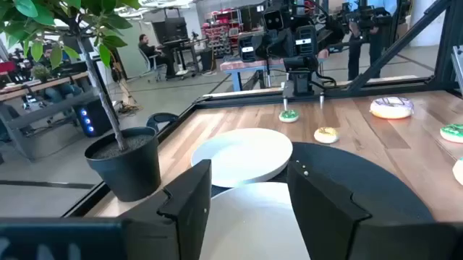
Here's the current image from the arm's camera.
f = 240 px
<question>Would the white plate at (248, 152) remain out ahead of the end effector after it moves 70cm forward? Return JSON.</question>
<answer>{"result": false}</answer>
